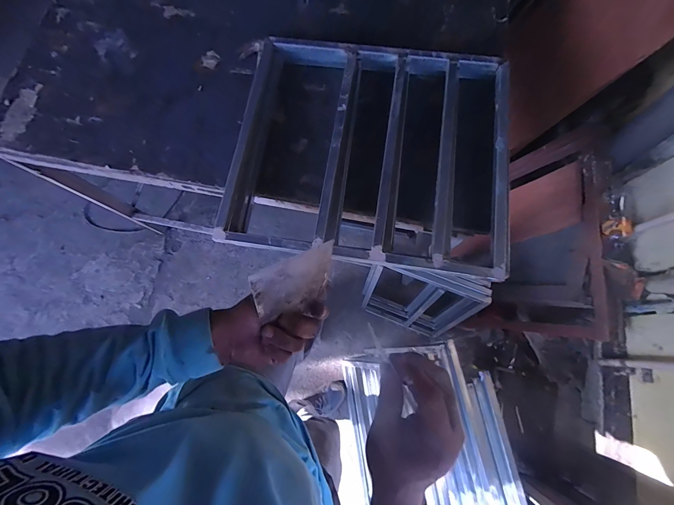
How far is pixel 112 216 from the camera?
1604mm

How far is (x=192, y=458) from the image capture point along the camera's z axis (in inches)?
10.84

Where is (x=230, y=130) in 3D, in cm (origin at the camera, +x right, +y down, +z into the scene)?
(-24.9, -28.5, 70.6)

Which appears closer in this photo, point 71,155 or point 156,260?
point 71,155

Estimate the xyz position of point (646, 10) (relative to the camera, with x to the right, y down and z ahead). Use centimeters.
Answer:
(66.4, -51.9, 65.0)

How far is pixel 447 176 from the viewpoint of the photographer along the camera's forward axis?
0.609 meters

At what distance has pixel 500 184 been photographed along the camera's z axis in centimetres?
59.4

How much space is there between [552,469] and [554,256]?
67.7cm

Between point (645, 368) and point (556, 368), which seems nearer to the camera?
point (645, 368)

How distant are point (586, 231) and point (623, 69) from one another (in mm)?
395

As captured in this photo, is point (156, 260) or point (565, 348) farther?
point (156, 260)

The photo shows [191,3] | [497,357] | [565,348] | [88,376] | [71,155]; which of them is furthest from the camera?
[497,357]

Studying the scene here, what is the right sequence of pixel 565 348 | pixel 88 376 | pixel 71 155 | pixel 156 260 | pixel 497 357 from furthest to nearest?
1. pixel 156 260
2. pixel 497 357
3. pixel 565 348
4. pixel 71 155
5. pixel 88 376

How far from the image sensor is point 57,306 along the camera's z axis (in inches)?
55.95

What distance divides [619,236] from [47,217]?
7.688ft

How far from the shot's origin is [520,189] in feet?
3.735

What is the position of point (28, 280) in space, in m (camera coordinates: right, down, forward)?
(-1.518, 0.135, 1.488)

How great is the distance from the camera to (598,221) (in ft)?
2.688

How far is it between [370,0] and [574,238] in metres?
0.874

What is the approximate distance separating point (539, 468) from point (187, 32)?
1.680m

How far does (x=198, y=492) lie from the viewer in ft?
0.813

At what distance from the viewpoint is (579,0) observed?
74.4 cm

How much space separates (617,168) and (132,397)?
1239 millimetres
